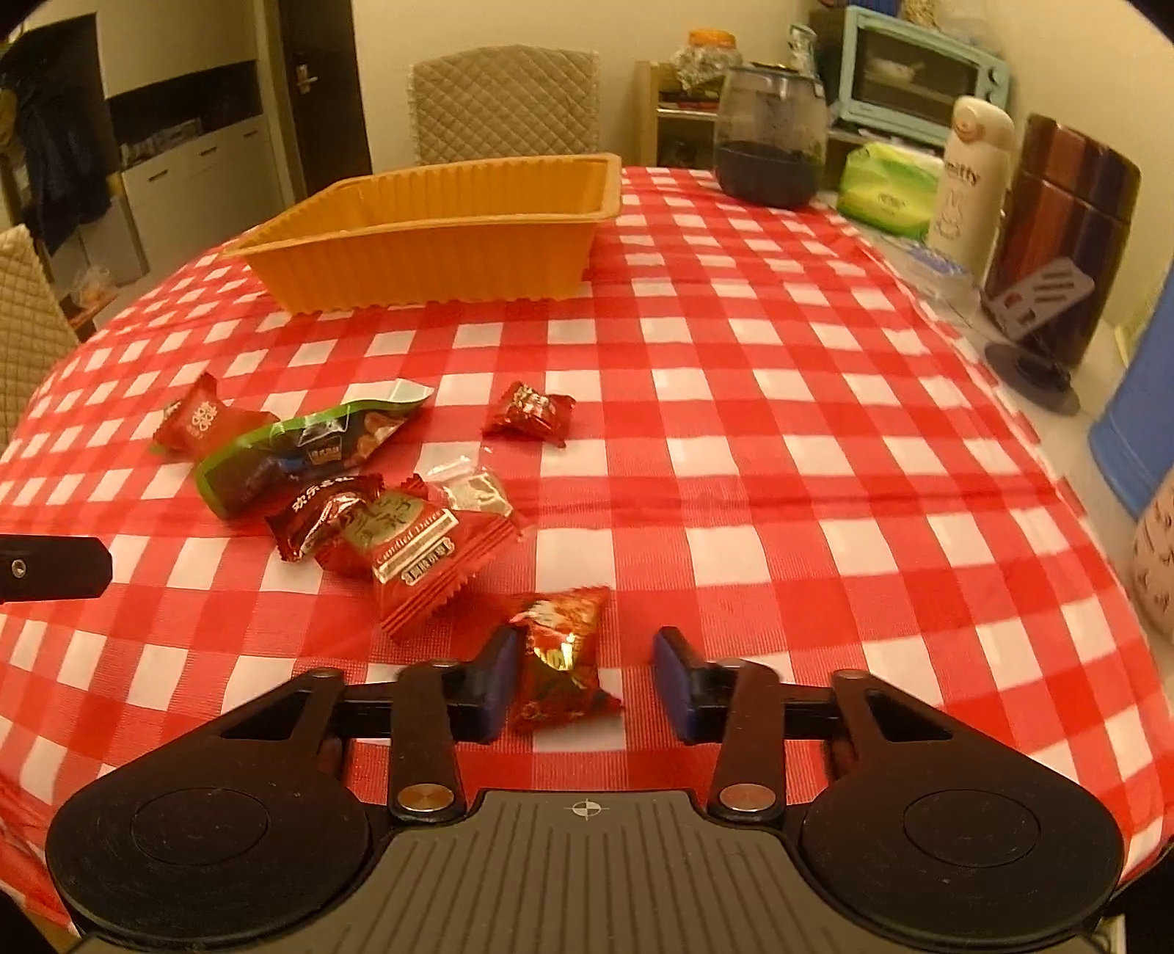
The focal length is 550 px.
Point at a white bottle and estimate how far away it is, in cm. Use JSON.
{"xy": [968, 176], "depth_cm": 33.4}
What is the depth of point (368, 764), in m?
0.139
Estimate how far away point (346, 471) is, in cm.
23.1
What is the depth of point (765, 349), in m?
0.296
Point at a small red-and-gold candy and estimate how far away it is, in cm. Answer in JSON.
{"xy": [561, 660], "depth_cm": 14.6}
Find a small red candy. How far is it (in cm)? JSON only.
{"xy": [532, 411], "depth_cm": 23.2}
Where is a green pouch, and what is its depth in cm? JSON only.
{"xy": [308, 455], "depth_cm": 21.4}
